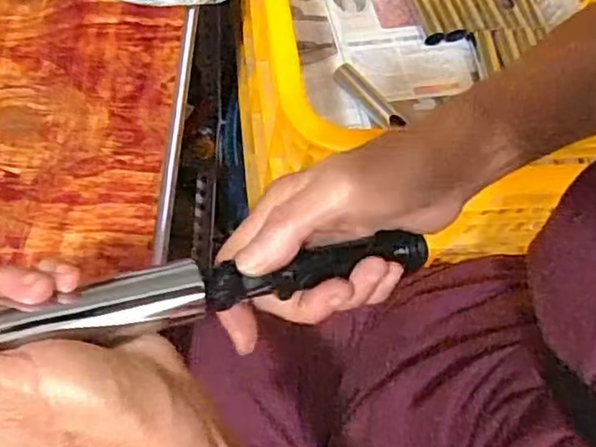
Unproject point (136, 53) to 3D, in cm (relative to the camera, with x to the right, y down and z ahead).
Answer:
(-13.1, -13.8, 47.5)

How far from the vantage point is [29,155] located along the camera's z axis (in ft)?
1.41

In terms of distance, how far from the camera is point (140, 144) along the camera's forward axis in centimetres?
44.6

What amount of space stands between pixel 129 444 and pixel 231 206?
0.85 m

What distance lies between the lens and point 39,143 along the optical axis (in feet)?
1.43

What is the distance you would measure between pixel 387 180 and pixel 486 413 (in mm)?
140

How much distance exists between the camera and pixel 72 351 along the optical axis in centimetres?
22.7

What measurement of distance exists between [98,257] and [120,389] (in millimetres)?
201

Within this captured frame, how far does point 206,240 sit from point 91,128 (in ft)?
2.03

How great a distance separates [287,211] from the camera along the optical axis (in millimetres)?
272

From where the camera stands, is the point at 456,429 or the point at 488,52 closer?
the point at 456,429

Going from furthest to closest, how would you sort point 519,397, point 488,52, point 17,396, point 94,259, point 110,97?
point 488,52 → point 110,97 → point 94,259 → point 519,397 → point 17,396

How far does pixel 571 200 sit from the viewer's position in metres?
0.30

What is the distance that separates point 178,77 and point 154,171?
0.276 feet

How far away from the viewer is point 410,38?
0.79 metres

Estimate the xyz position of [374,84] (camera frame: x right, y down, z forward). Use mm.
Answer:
(90, -169, 746)

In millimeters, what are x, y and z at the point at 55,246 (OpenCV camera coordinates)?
(-164, 15, 407)

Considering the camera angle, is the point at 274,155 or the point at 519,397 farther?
the point at 274,155

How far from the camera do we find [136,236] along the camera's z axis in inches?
16.47

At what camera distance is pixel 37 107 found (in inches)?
17.54

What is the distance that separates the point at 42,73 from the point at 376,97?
40.0 cm

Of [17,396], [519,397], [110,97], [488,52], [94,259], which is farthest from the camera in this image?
[488,52]

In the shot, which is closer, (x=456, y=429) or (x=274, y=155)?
(x=456, y=429)
